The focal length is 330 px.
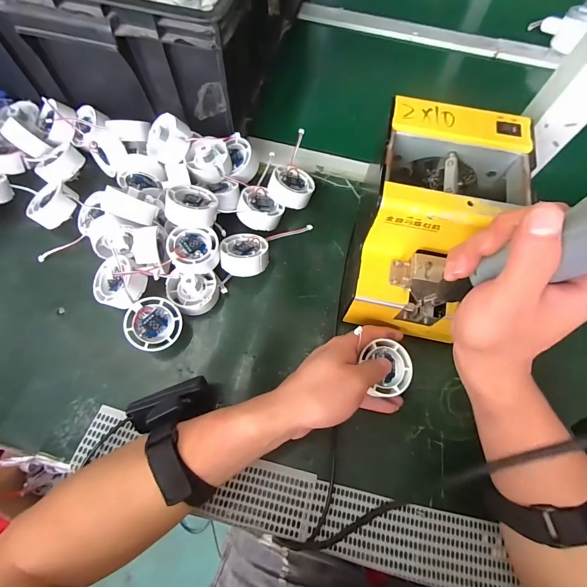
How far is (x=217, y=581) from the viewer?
0.42 meters

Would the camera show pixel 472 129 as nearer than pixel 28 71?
Yes

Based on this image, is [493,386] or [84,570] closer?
[493,386]

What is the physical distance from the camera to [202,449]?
256 mm

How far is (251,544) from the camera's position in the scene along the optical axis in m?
0.40

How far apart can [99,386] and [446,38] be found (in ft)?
2.47

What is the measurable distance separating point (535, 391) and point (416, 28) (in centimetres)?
64.2

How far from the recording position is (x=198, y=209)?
35.1cm

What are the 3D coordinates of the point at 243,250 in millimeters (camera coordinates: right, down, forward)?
(-56, -48, 373)

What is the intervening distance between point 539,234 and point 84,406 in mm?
397

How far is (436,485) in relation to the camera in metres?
0.31

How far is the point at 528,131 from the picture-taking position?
290mm

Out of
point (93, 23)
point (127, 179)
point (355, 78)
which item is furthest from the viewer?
point (355, 78)

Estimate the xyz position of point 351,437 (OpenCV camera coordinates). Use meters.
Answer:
(0.057, 0.142, 0.328)

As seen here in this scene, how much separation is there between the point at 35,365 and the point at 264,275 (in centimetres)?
26.1

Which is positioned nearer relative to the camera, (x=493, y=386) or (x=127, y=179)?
(x=493, y=386)

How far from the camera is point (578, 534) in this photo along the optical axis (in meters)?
0.21

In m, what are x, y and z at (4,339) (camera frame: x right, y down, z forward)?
(-0.314, 0.050, 0.363)

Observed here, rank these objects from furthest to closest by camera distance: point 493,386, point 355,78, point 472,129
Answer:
point 355,78 → point 472,129 → point 493,386

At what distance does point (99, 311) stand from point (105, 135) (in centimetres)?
22.0

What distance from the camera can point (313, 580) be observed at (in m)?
0.39

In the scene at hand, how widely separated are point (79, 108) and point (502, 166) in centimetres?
50.5

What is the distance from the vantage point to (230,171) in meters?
0.42
